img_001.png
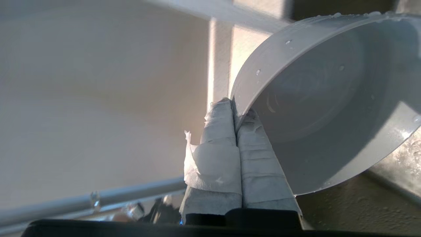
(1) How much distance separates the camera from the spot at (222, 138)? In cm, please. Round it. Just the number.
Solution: 10
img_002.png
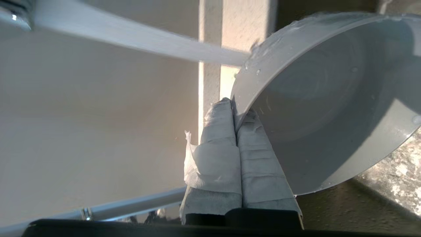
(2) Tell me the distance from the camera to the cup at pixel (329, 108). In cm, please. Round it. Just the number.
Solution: 19
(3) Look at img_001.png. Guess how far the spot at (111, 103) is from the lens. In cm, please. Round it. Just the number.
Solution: 42
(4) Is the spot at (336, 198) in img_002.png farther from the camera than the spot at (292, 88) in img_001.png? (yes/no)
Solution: yes
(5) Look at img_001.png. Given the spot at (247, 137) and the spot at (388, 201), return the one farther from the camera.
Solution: spot at (388, 201)
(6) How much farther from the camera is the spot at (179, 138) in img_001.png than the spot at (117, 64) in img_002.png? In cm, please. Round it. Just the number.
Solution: 10
